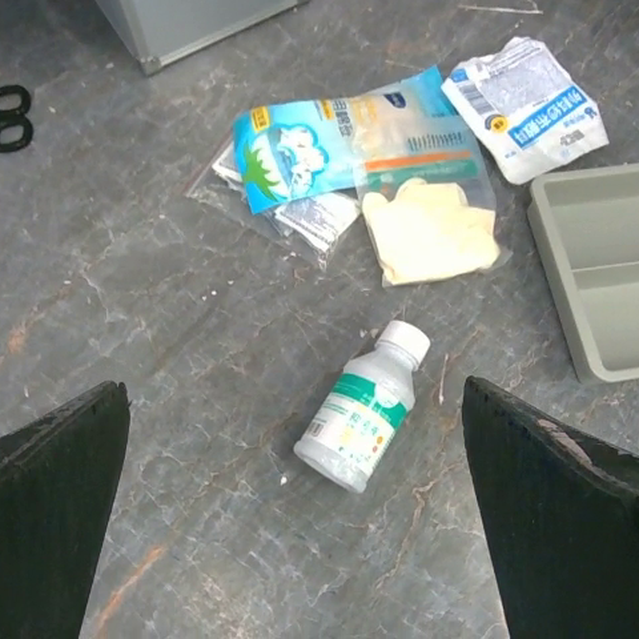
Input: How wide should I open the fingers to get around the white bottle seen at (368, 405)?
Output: approximately 4.2 centimeters
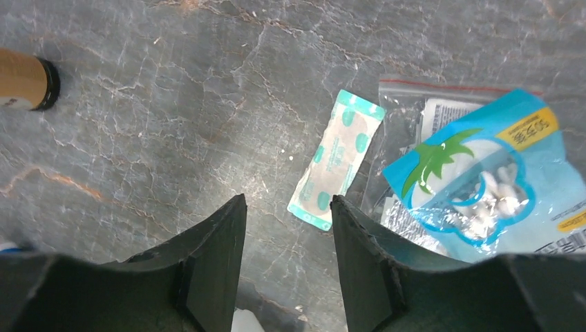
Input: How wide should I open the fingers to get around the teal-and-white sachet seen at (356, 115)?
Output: approximately 2.9 centimeters
